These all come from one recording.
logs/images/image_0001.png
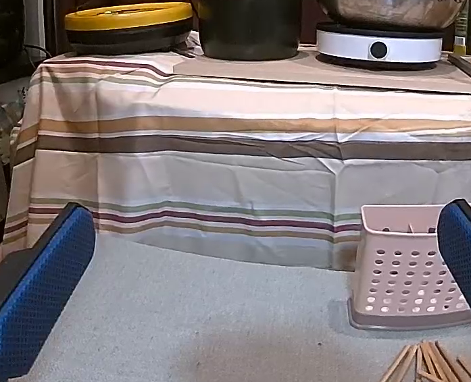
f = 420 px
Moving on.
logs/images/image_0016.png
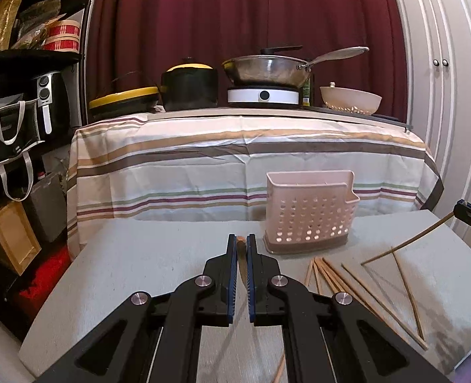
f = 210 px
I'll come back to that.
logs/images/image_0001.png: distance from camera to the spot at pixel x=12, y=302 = 8 cm.
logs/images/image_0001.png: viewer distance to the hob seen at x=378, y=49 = 65 cm.
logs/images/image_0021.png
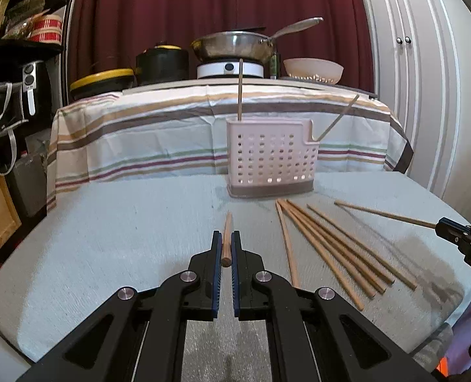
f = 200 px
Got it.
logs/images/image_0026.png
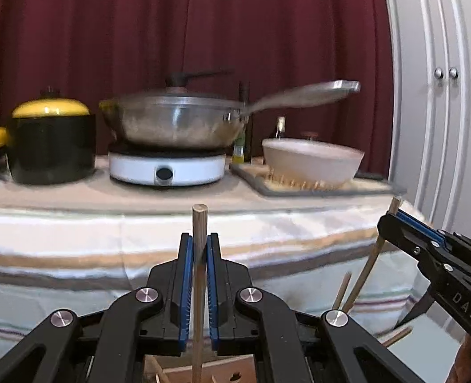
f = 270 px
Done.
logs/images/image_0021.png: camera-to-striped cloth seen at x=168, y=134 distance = 54 cm.
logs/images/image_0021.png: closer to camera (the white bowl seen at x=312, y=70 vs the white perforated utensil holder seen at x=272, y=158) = The white perforated utensil holder.
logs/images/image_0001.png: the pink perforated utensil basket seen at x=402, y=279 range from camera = 45 cm.
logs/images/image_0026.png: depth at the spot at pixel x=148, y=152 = 47 cm.
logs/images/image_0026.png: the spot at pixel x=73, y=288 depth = 35 cm.
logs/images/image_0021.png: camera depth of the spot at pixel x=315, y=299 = 6 cm.
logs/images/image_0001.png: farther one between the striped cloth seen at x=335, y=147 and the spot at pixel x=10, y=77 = The spot at pixel x=10, y=77.
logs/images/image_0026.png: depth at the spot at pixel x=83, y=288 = 35 cm.
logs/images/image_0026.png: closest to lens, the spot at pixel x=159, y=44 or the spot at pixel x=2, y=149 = The spot at pixel x=2, y=149.
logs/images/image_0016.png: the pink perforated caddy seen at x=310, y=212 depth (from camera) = 35 cm.
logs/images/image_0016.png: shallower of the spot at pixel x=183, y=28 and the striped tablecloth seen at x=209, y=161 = The striped tablecloth seen at x=209, y=161.
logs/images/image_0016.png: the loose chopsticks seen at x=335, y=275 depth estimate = 31 cm.
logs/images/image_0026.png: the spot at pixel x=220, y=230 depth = 44 cm.
